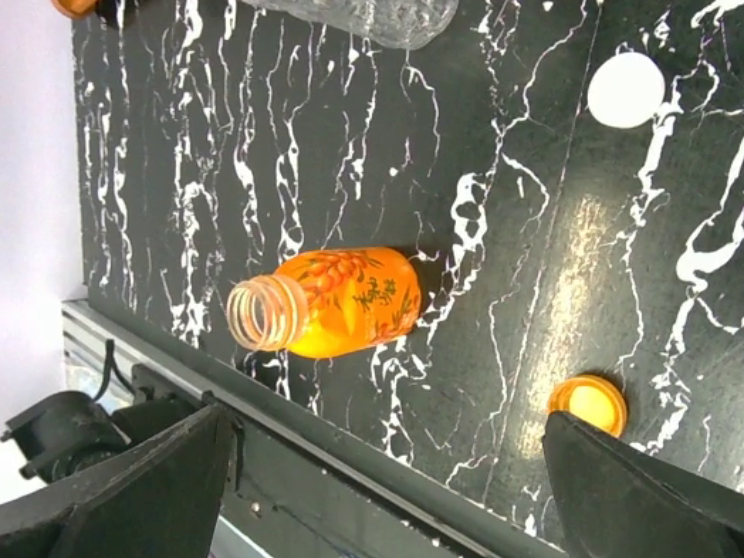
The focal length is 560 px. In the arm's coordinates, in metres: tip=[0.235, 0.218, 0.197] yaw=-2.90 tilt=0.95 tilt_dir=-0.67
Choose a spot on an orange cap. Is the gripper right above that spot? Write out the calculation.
Orange cap: pixel (587, 396)
Spot straight below the gripper: (619, 337)
Error right in the image ≈ -0.013 m
Error up in the image ≈ -0.032 m
Image right, in the arm's axes = (cos(yaw), sin(yaw)) = (cos(-2.90), sin(-2.90)) = (-0.971, -0.239)
Image up, in the arm's axes = (-sin(yaw), cos(yaw)) = (0.239, -0.971)
Move = error right × image right + error up × image up = -0.013 × (-0.971, -0.239) + (-0.032) × (0.239, -0.971) = (0.005, 0.034) m
Target = tip + move = (0.235, 0.218) + (0.005, 0.034) = (0.240, 0.252) m
Length of the move = √(0.005² + 0.034²) = 0.034 m
Lined up (within 0.02 m)? 0.034 ≥ 0.02, so no
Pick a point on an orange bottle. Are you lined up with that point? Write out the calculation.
Orange bottle: pixel (328, 304)
Spot straight below the gripper: (619, 337)
Error right in the image ≈ -0.128 m
Error up in the image ≈ 0.017 m
Image right, in the arm's axes = (cos(yaw), sin(yaw)) = (cos(-2.90), sin(-2.90)) = (-0.971, -0.239)
Image up, in the arm's axes = (-sin(yaw), cos(yaw)) = (0.239, -0.971)
Move = error right × image right + error up × image up = -0.128 × (-0.971, -0.239) + 0.017 × (0.239, -0.971) = (0.128, 0.014) m
Target = tip + move = (0.235, 0.218) + (0.128, 0.014) = (0.363, 0.232) m
Length of the move = √(0.128² + 0.014²) = 0.129 m
Lined up (within 0.02 m)? 0.129 ≥ 0.02, so no
